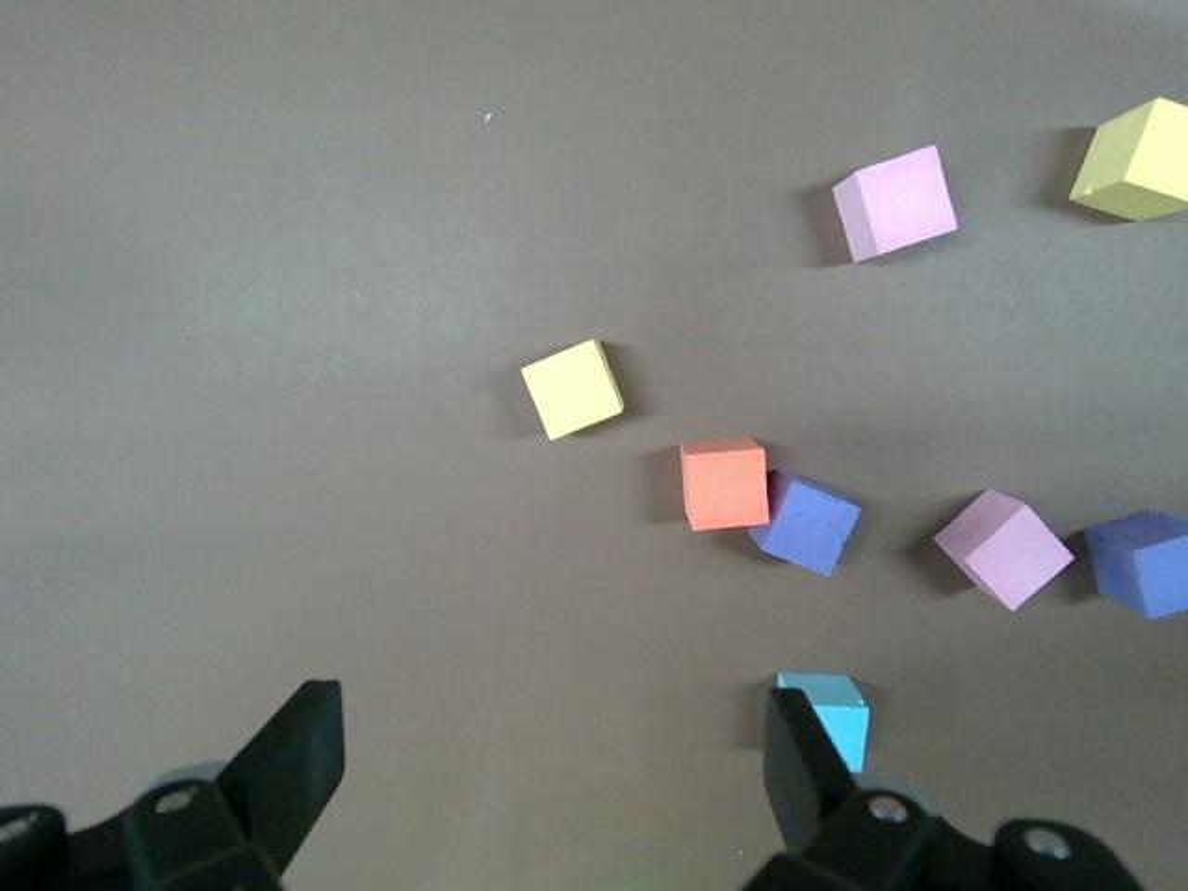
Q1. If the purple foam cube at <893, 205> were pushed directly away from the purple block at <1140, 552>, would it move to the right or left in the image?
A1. Left.

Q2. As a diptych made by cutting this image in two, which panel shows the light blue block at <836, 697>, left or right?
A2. Right.

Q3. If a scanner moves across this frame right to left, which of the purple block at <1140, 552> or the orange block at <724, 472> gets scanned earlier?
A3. The purple block.

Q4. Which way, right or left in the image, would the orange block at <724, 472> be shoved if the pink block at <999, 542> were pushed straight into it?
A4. Left.

